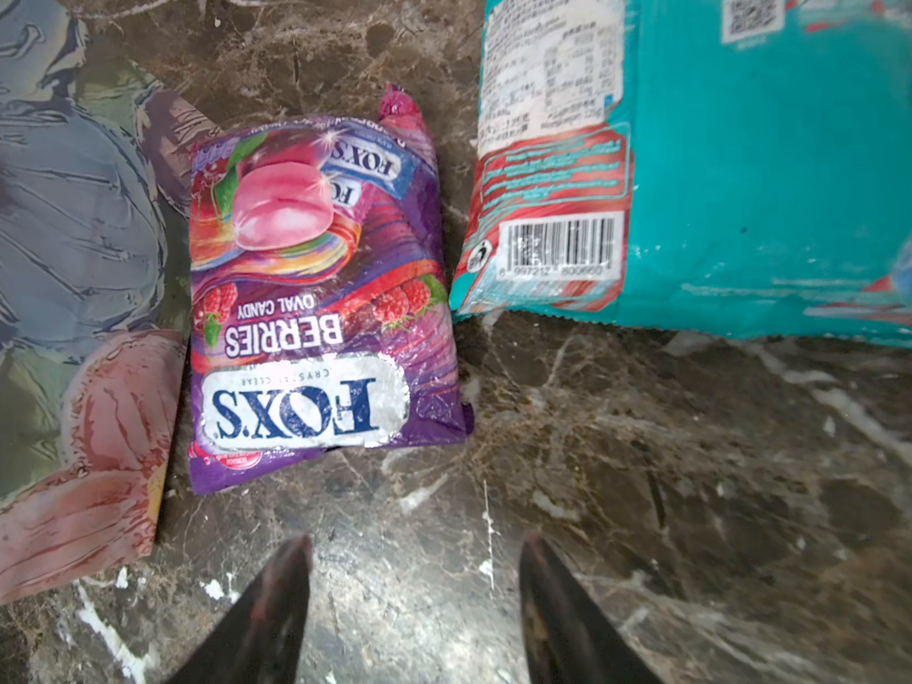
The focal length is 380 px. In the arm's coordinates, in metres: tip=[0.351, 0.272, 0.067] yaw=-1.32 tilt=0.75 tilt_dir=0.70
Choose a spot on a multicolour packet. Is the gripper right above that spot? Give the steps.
Multicolour packet: at (324, 354)
Going straight down, the gripper lands at: (463, 508)
Error right in the image ≈ -0.044 m
Error up in the image ≈ 0.054 m
Image right, in the arm's axes = (cos(yaw), sin(yaw)) = (cos(-1.32), sin(-1.32)) = (0.248, -0.969)
Image up, in the arm's axes = (-sin(yaw), cos(yaw)) = (0.969, 0.248)
Move = error right * image right + error up * image up = -0.044 * (0.248, -0.969) + 0.054 * (0.969, 0.248) = (0.041, 0.056) m
New position = tip + move = (0.351, 0.272) + (0.041, 0.056) = (0.392, 0.328) m
Distance to move = sqrt(0.041^2 + 0.056^2) = 0.069 m
Lined up (within 0.02 m)? 0.069 >= 0.02, so no
